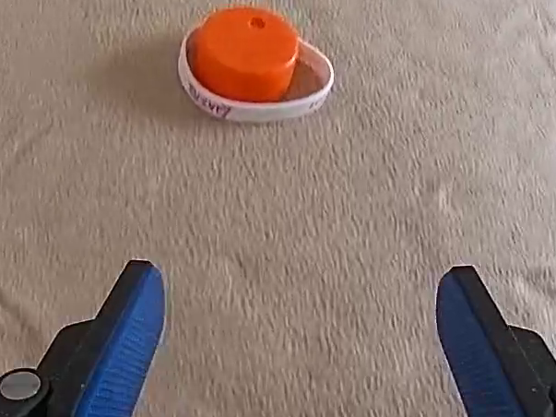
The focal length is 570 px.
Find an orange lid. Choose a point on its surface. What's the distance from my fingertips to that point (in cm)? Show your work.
Where the fingertips would meet: pixel (295, 278), depth: about 13.1 cm
Orange lid: pixel (245, 49), depth: about 24.8 cm
Forward = object depth - fingertip depth = 24.8 - 13.1 = 11.7 cm
Right of the fingertips: about -2.2 cm
Down from the fingertips: about -7.0 cm
Straight-line distance = sqrt(forward^2 + right^2 + down^2) = sqrt(11.7^2 + (-2.2)^2 + (-7.0)^2) = 13.8 cm
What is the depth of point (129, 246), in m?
0.20
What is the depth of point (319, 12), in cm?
30.7
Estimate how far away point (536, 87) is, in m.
0.31
